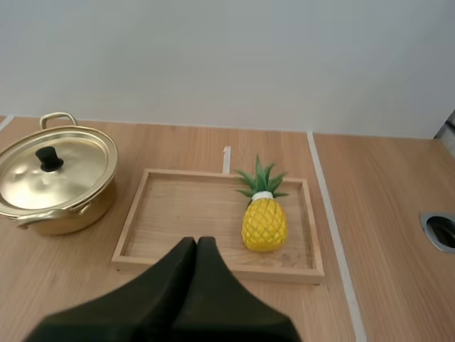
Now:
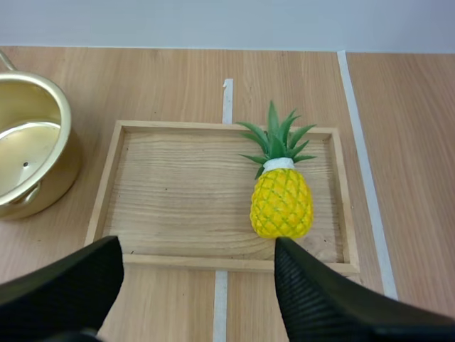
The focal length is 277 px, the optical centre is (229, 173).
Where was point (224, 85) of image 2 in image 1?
[224, 151]
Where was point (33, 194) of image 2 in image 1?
[86, 209]
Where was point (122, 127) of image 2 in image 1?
[149, 173]
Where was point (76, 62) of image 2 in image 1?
[115, 131]
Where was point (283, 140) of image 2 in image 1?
[265, 179]
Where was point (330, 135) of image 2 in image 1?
[301, 183]
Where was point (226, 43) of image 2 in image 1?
[226, 124]
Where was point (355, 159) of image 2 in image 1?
[321, 202]
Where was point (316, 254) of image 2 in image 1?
[291, 266]
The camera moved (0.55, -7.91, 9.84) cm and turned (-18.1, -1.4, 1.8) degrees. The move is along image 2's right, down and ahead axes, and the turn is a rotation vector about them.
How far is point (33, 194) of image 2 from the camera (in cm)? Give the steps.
In image 1: (86, 209)
Lens distortion: small
With the camera's turn undone = (86, 209) rotated by (18.1, 1.4, -1.8) degrees = (93, 125)
Parallax in y = 125 - 194 = -69 px
Pixels from centre = 125 - 173 = -48 px
Depth = (focal length × move down - pixels from centre × move ahead) / parallax = (277 × (-7.91) - (-48) × 9.84) / (-69) = (-2191.07 - (-472.32)) / (-69) = -1718.75 / (-69) = 24.9 cm
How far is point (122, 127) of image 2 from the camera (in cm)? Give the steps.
In image 1: (149, 173)
Lens distortion: small
With the camera's turn undone = (149, 173) rotated by (18.1, 1.4, -1.8) degrees = (151, 85)
Parallax in y = 85 - 127 = -42 px
Pixels from centre = 85 - 173 = -88 px
Depth = (focal length × move down - pixels from centre × move ahead) / parallax = (277 × (-7.91) - (-88) × 9.84) / (-42) = (-2191.07 - (-865.92)) / (-42) = -1325.15 / (-42) = 31.6 cm
